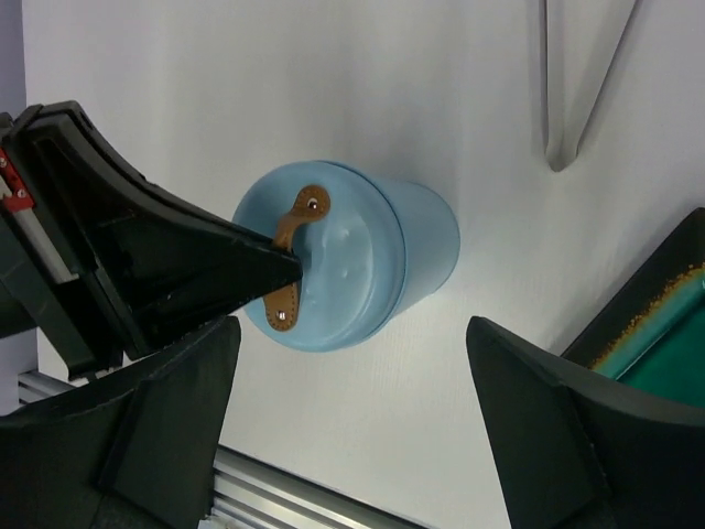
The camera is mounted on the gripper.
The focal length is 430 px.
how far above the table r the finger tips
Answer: The tips are 23 centimetres up.
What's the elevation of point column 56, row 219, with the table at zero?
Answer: Its height is 27 centimetres.
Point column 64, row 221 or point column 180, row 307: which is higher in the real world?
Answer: It's point column 64, row 221.
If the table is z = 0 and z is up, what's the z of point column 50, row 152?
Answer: Its height is 27 centimetres.
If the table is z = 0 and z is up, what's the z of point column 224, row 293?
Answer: It's 21 centimetres up.
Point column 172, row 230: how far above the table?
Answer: It's 24 centimetres up.
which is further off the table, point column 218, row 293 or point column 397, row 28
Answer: Point column 218, row 293 is higher.
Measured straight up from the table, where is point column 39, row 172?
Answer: Its height is 28 centimetres.
